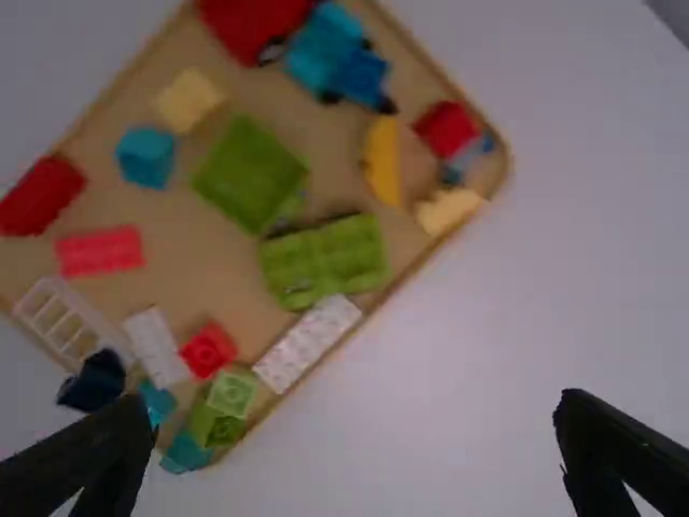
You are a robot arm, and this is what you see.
In the camera's view, which way would the red vehicle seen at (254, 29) need to slide to line up with the white studded block seen at (146, 327): right or left? -> left
To swap the places of the red vehicle and the white studded block seen at (146, 327), which way in the image must the red vehicle move, left or right? -> left
Discarding the one that sits lower in the picture, which of the white studded block seen at (146, 327) or the red vehicle is kept? -> the red vehicle
Does the left half of the photo contain less or more of the pale yellow plastic block seen at (190, 99) than the right half? -> more
